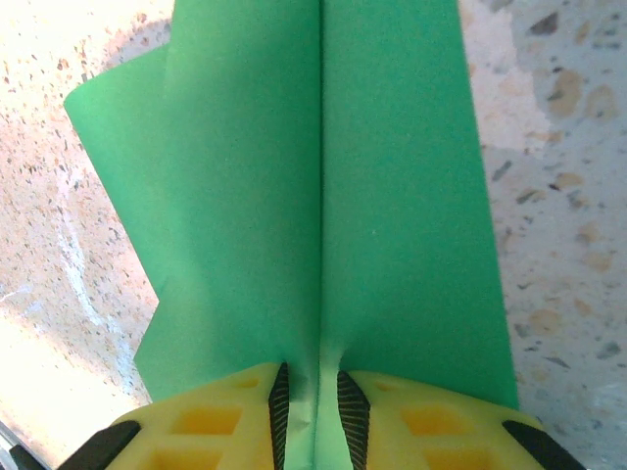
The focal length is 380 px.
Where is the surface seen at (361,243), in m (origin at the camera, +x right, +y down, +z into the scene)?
(0.009, 0.001, 0.073)

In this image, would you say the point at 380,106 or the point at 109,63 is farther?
the point at 109,63

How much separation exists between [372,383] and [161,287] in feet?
0.25

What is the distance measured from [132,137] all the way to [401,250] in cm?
7.5

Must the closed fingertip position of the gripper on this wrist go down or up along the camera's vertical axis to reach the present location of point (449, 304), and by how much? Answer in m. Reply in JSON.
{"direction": "up", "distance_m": 0.023}

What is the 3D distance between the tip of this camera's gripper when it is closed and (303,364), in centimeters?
0.6

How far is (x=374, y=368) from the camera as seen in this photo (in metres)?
0.08

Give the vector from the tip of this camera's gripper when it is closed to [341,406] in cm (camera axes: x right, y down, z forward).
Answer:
(0.5, 0.3, -0.8)

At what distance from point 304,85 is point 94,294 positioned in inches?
5.24

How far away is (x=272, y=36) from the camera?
2.63 inches

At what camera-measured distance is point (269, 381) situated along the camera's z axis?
7.7cm

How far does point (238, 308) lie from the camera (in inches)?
4.00

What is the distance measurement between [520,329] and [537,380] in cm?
1.0

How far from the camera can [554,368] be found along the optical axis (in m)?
0.06

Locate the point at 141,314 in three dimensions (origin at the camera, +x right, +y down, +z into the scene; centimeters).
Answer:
(-6.3, 2.7, 13.8)

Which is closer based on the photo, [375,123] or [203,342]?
[375,123]

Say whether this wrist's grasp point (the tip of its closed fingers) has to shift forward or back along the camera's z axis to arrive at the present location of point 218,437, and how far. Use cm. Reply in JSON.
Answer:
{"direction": "back", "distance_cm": 3.5}

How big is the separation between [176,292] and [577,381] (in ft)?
0.33

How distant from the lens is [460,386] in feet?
0.24

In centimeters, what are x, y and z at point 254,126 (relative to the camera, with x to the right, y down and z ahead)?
(-1.2, -2.2, 7.7)

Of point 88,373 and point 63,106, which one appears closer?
point 63,106

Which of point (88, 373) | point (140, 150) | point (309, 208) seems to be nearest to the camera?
point (309, 208)

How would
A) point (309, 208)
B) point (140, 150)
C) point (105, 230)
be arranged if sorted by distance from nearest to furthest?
point (309, 208)
point (140, 150)
point (105, 230)

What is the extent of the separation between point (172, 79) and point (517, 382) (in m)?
0.09

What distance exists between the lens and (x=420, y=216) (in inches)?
2.54

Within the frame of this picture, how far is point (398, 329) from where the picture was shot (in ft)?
0.25

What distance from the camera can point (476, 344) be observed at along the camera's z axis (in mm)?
68
